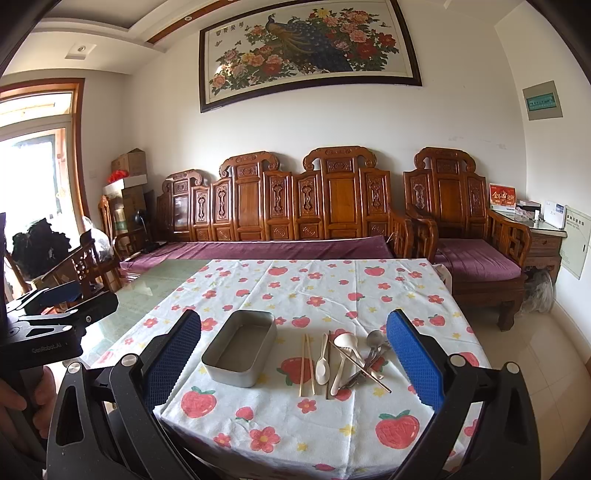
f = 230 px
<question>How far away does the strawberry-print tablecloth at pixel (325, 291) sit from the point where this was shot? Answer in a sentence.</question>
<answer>The z-distance from the camera to the strawberry-print tablecloth at pixel (325, 291) is 73.6 cm.</answer>
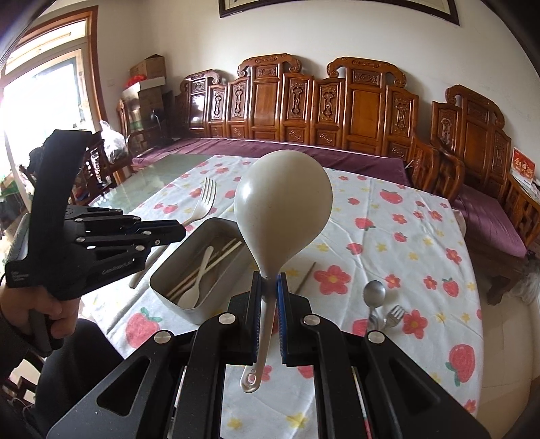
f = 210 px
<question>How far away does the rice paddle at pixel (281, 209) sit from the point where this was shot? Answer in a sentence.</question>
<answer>The z-distance from the camera to the rice paddle at pixel (281, 209) is 9.4 cm.</answer>
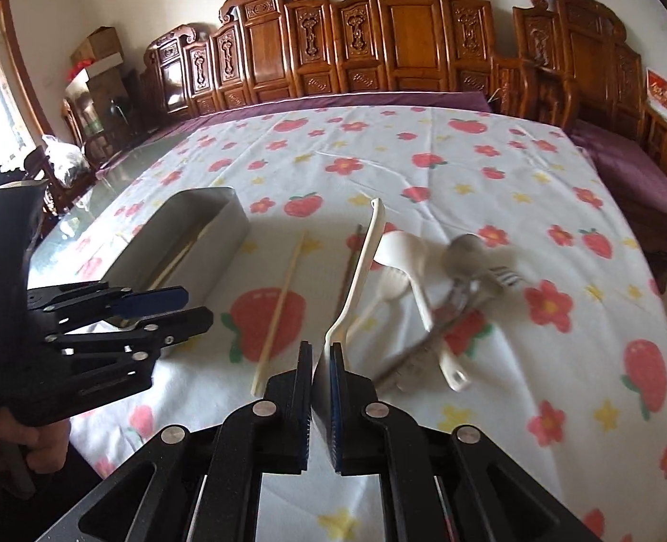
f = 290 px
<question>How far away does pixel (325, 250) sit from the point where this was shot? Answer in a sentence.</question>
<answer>The z-distance from the camera to pixel (325, 250) is 30.4 cm.</answer>
